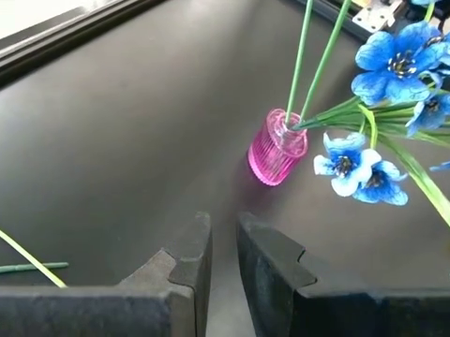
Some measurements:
How far to go forward till I'm level with the pink ribbed vase located at (277, 149), in m? Number only.
0.221
sideways move needed to align with the pink ribbed vase located at (277, 149), in m? Number only. Use signs: + is right.
0.075
